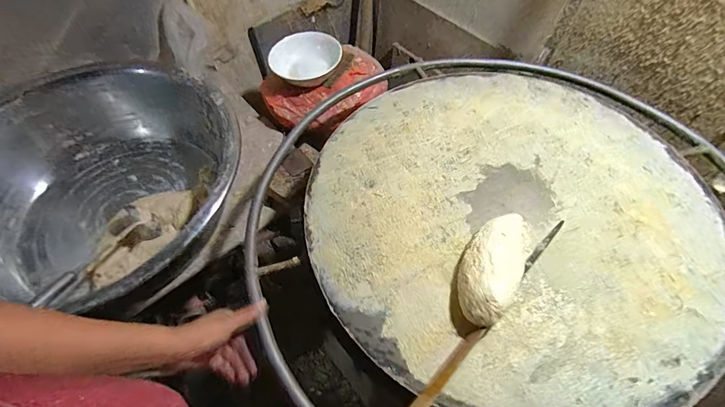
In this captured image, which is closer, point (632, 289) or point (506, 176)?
point (632, 289)

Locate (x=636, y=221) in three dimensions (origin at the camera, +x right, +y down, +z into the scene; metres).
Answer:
(0.417, 0.028, 0.568)

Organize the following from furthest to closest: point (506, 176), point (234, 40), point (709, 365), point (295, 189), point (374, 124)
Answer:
point (234, 40), point (295, 189), point (374, 124), point (506, 176), point (709, 365)

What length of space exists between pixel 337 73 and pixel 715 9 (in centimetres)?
75.5

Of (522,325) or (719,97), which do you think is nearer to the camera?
(522,325)

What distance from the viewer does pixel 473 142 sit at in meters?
0.665

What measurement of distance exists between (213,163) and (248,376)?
54.2 cm

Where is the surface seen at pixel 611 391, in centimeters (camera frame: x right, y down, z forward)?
(29.5, 22.3, 44.2)

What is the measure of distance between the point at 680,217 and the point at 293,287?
112.5 cm

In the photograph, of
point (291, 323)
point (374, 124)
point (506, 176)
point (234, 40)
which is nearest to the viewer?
point (506, 176)

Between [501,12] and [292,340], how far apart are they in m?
1.212

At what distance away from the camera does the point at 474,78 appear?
77.9 centimetres

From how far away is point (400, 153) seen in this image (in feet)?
2.147

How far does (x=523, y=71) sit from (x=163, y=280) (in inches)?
33.71

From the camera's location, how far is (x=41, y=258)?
2.620 feet

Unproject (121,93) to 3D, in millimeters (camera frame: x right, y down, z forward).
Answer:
(-580, -264, 897)

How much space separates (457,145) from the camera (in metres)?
0.662

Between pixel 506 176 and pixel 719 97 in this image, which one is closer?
pixel 506 176

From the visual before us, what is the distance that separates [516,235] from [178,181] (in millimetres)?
765

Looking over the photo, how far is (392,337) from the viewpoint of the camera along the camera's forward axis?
481 millimetres

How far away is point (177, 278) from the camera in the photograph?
2.513 ft

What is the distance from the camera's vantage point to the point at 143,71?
0.858m

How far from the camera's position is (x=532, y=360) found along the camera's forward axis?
0.461 m
